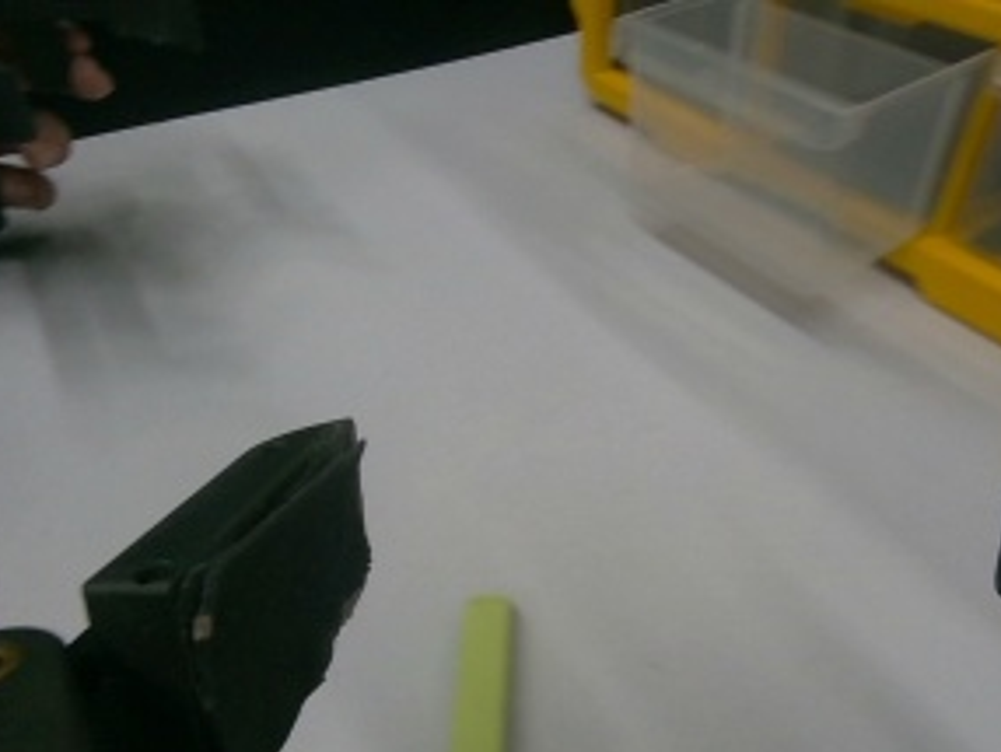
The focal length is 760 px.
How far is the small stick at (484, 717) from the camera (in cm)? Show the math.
Real size: about 1.5 cm
Edge pixels: (451, 715), (511, 719)
Size in pixels = sqrt((511 - 451)^2 + (719 - 715)^2) = 60 px
Distance from the camera = focal length * real size / size in pixels = 760 * 1.5 / 60 = 19.0 cm
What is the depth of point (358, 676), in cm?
21.3
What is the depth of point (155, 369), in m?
0.301
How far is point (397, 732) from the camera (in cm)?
20.2
